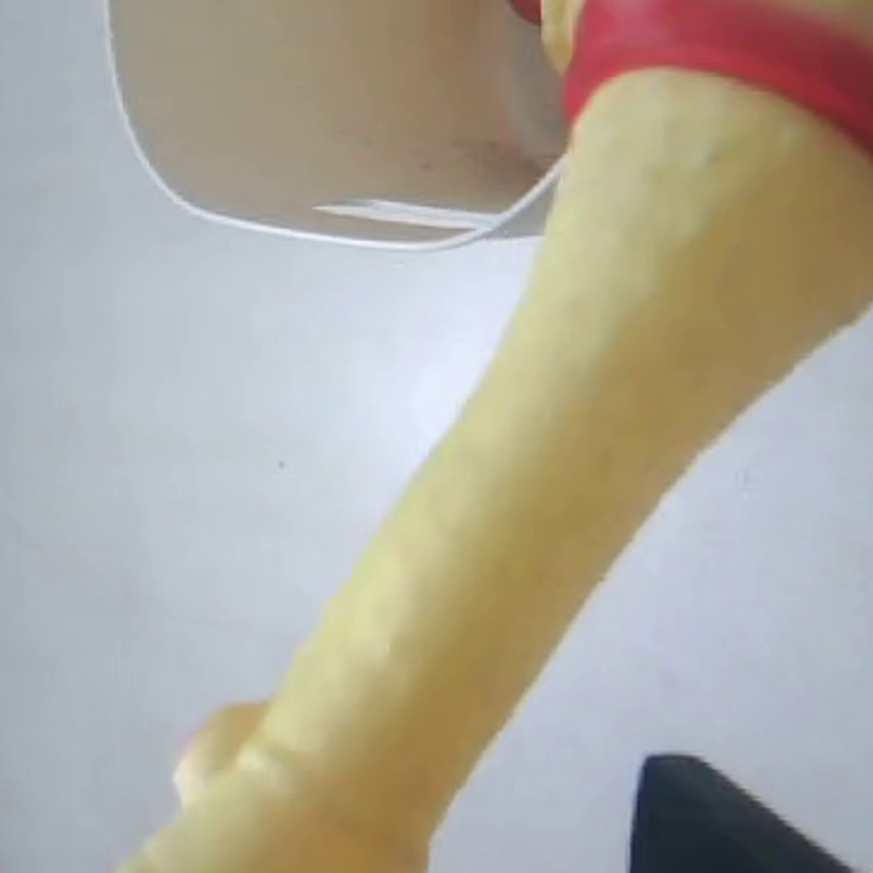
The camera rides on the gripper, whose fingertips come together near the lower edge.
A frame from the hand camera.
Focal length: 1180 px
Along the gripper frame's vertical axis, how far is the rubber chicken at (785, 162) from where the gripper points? 2.5 in up
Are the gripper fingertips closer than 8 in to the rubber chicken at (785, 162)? Yes
